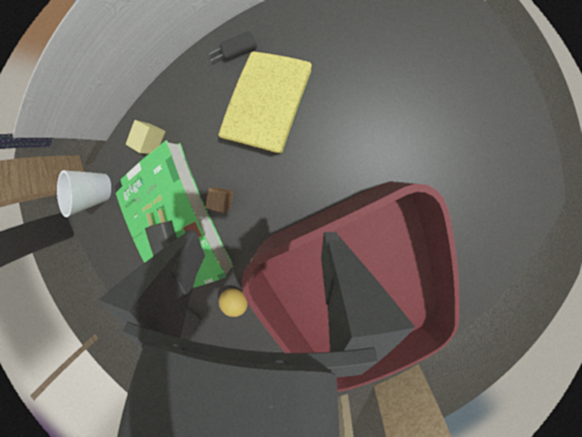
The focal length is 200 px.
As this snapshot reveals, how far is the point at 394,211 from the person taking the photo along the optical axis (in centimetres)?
22.9

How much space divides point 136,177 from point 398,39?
41.6 centimetres

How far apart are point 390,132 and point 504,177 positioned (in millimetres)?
247

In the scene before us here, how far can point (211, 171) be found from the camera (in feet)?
0.780

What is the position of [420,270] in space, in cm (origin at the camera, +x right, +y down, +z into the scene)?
(18.6, 7.5, 24.2)

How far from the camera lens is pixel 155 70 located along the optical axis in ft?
1.351

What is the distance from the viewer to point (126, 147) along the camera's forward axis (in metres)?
0.238

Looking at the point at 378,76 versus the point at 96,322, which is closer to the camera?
the point at 378,76

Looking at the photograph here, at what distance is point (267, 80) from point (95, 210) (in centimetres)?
40.0

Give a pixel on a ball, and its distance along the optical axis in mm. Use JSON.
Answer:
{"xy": [233, 302], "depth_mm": 235}

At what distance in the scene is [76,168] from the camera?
2.902 feet

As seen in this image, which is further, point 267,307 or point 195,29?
point 195,29

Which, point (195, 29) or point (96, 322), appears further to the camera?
point (96, 322)

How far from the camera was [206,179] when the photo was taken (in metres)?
0.240

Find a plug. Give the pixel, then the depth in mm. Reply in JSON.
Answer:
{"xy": [235, 46], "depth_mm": 186}

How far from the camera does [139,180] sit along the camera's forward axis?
215mm

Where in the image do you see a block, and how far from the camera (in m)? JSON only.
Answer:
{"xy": [145, 137], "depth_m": 0.198}

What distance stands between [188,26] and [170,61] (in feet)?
0.442

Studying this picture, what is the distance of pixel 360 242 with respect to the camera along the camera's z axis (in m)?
0.240

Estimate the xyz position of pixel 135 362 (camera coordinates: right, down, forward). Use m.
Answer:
(-1.809, 1.671, 1.405)

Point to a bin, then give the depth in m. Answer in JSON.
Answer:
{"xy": [388, 249], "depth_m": 0.239}

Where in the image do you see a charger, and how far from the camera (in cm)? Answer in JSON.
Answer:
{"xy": [159, 232], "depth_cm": 20.3}

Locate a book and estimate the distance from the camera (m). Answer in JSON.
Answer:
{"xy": [178, 203], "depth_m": 0.217}
